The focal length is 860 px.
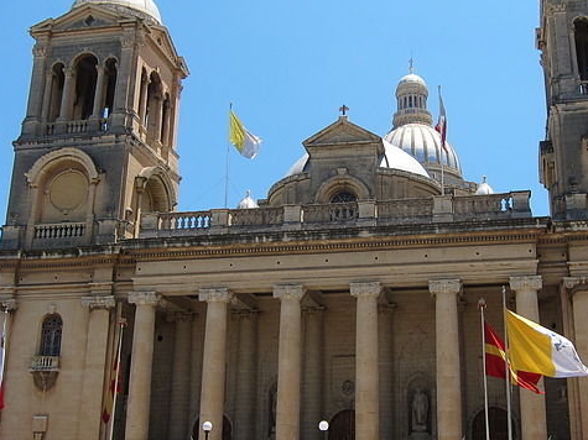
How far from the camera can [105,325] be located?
35962 millimetres

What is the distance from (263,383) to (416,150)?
2811cm

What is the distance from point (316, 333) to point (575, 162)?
42.8ft

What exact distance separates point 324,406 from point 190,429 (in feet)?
19.5

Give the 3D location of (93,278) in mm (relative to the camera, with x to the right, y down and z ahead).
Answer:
(-8386, 2477, 36917)

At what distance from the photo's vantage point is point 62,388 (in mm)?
35904

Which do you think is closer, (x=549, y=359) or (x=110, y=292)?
(x=549, y=359)

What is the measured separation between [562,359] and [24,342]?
75.5ft

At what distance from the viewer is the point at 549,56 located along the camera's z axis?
37.5m

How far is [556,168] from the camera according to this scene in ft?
111

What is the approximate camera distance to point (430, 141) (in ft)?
204

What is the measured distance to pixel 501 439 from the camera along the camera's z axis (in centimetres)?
3377

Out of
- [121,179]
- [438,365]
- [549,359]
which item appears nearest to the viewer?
[549,359]

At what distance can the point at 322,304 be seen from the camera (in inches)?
1467

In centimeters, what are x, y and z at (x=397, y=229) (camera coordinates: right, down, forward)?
(402, 36, 3293)

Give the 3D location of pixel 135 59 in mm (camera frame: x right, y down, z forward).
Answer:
(-7206, -7329, 40092)

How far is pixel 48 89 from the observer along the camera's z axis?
135 ft

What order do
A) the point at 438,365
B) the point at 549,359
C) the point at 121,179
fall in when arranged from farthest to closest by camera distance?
the point at 121,179
the point at 438,365
the point at 549,359

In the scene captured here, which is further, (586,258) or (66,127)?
(66,127)

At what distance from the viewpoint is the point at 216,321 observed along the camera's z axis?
3440cm

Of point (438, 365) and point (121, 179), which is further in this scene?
point (121, 179)

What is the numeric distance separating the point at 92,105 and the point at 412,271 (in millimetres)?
19205

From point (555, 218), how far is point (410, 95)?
37146 millimetres
